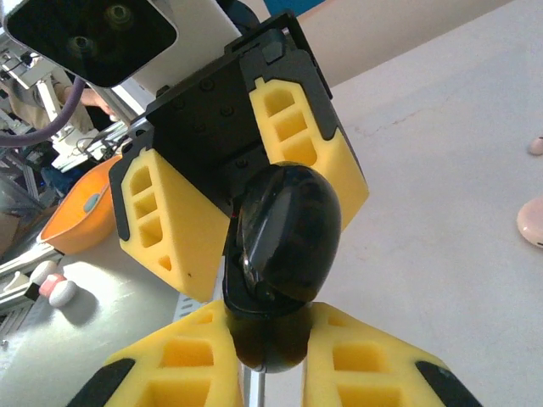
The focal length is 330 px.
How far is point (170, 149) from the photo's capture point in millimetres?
148

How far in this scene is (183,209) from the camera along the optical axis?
13.3cm

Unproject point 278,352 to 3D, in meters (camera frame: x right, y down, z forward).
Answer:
(0.002, 0.034, 0.076)

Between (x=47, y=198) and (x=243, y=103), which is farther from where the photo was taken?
(x=47, y=198)

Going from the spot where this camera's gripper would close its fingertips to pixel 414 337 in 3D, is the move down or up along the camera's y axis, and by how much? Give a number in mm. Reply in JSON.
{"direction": "down", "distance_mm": 72}

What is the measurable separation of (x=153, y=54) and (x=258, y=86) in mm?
42

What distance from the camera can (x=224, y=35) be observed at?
0.478 feet

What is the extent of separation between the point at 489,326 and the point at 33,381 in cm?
56.6

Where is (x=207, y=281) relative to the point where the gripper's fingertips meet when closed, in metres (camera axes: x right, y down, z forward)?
(-0.025, -0.004, 0.032)

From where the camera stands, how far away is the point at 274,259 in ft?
0.214

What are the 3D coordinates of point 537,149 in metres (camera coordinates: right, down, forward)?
(0.255, -0.051, 0.315)

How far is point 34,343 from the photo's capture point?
1.747 ft

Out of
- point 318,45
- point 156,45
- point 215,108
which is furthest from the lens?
point 318,45

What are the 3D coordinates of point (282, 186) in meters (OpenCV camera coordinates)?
(0.003, -0.003, 0.070)

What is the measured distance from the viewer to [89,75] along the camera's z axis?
0.122 metres

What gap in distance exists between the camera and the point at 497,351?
22.9 cm

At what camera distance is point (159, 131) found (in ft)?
0.486

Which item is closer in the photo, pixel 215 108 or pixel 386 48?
pixel 215 108

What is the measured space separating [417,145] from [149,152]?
36.3 cm

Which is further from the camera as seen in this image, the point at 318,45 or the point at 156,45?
the point at 318,45

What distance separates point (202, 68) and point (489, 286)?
10.38 inches

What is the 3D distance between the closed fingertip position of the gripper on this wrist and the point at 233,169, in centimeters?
9.7

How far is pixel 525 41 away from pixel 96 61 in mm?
545

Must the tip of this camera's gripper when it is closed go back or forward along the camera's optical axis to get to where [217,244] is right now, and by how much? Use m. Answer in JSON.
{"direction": "forward", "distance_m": 0.051}

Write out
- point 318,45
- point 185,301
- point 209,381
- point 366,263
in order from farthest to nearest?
point 318,45, point 185,301, point 366,263, point 209,381

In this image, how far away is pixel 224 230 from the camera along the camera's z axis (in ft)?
0.510
